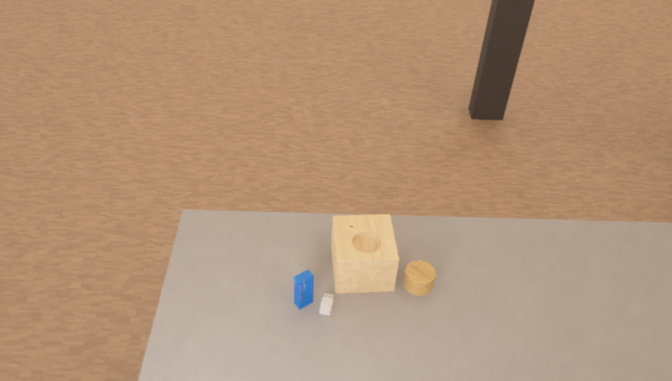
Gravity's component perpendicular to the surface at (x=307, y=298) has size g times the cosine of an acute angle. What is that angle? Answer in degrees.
90
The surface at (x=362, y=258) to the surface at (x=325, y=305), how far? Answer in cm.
9
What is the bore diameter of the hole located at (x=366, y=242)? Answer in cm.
4
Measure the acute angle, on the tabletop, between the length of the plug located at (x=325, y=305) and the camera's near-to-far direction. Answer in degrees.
9
